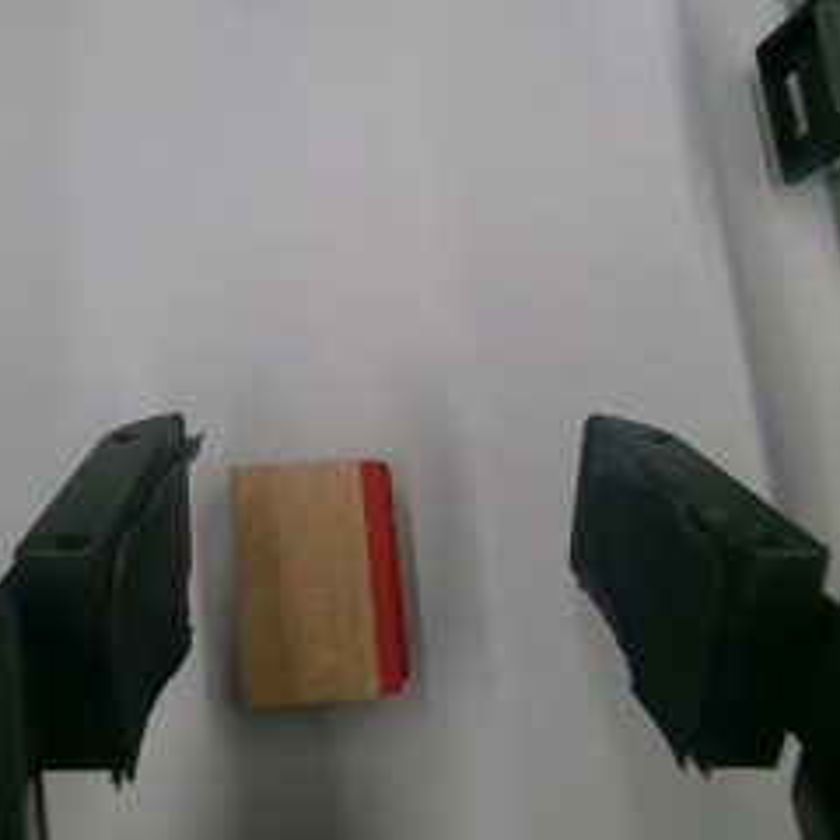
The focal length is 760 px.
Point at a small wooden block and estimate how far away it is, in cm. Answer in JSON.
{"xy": [323, 652], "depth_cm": 11.4}
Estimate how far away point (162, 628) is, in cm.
8.0
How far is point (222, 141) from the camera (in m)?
0.143
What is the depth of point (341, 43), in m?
0.146
